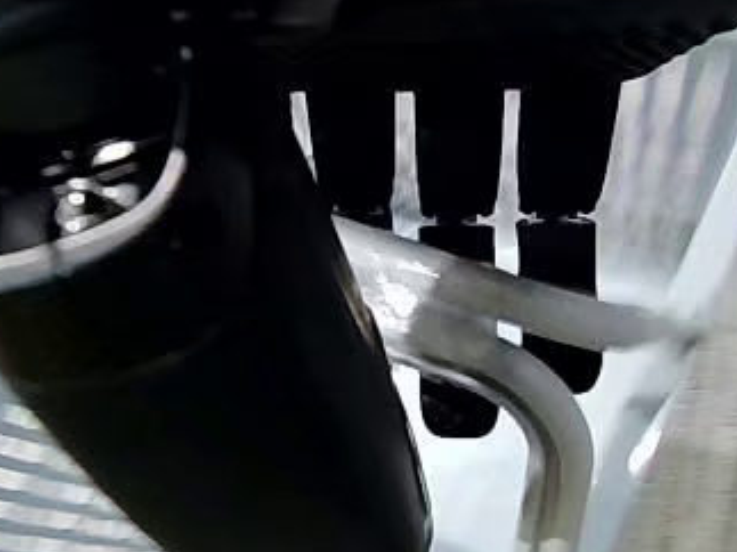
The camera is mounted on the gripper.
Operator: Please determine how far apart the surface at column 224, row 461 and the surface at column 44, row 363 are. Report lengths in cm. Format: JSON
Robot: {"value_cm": 2.0}
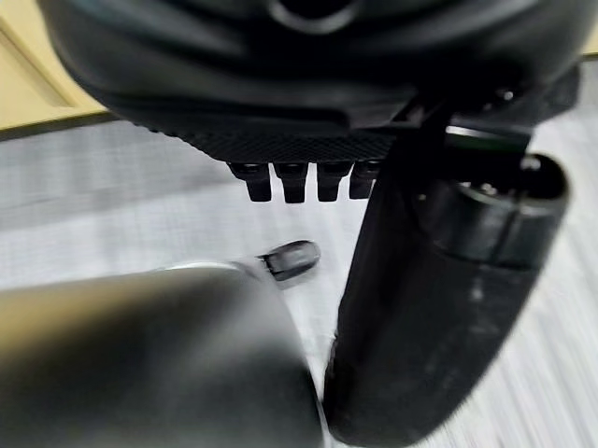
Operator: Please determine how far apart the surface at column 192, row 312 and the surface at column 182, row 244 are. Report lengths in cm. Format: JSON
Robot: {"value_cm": 60.3}
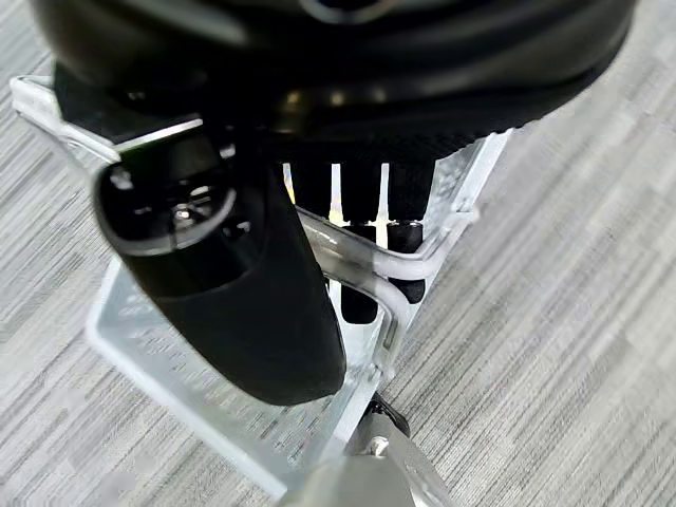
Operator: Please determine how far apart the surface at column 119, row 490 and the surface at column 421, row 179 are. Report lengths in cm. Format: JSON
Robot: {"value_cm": 81.0}
